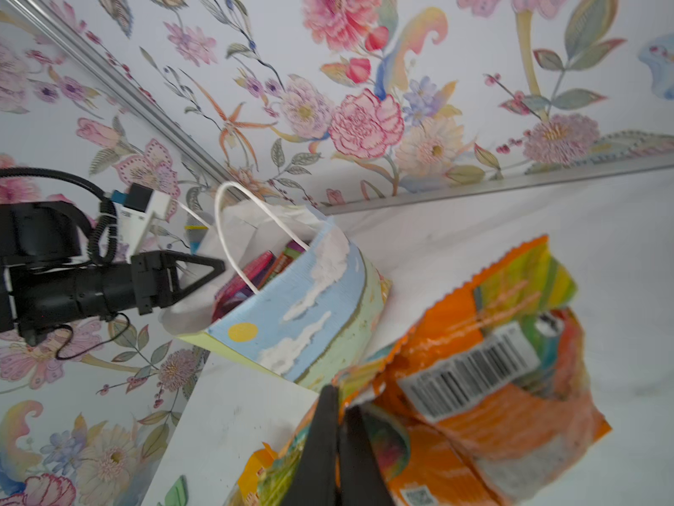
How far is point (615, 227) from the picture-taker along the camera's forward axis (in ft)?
1.192

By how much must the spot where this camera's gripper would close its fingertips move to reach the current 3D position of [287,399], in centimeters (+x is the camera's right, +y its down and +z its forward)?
(-8.8, 19.7, 41.9)

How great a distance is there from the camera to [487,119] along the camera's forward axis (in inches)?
17.47

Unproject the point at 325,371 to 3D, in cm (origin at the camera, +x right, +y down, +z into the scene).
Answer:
(-1.7, 15.1, 39.3)

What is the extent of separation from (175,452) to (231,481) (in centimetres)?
19.2

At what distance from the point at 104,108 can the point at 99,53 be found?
0.097 meters

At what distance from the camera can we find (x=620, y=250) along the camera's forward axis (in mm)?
350

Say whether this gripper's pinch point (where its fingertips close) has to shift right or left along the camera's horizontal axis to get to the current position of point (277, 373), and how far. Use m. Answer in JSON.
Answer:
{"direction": "left", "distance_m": 0.073}

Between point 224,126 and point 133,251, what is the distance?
38.6cm

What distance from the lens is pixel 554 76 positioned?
14.57 inches

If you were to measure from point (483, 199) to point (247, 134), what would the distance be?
1.671 ft

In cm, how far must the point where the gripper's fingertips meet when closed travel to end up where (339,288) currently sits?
23.1

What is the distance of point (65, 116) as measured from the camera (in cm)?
53.6

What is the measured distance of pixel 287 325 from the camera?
318mm

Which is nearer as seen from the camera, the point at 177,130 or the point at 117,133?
the point at 117,133

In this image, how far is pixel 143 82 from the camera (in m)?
0.588

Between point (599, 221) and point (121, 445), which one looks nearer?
point (599, 221)

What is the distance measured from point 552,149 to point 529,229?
13.5cm

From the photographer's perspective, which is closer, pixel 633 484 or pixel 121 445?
pixel 633 484

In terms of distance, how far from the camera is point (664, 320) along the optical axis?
0.990 ft

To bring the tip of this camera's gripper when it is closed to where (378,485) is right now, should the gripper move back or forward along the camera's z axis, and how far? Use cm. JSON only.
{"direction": "back", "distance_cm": 3.7}

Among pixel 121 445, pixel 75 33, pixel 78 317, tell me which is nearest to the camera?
pixel 78 317

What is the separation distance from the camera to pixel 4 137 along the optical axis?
476 mm

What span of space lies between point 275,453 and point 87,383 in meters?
0.429

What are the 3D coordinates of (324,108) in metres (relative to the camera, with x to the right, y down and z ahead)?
(-0.024, -0.254, 0.517)

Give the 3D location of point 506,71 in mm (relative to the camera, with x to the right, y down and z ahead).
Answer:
(234, -234, 382)

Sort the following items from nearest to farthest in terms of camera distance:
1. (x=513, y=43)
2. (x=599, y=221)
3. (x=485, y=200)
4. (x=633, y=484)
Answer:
(x=633, y=484) < (x=513, y=43) < (x=599, y=221) < (x=485, y=200)
